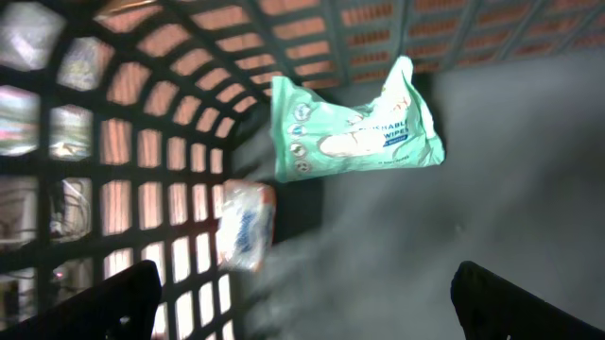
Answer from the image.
Prompt: I wonder if point (390, 199) is further away from the camera than point (350, 42).
Response: yes

Prompt: I wonder if point (72, 257) is further away from the camera than point (579, 111).
Response: no

Prompt: I wonder if point (190, 289) is further away from the camera than point (84, 90).
Response: yes

Prompt: What's the range from the camera to point (587, 74)? Give it in centimetres. Reply in plain English.
Response: Relative to the camera, point (587, 74) sits at a depth of 21.6cm.

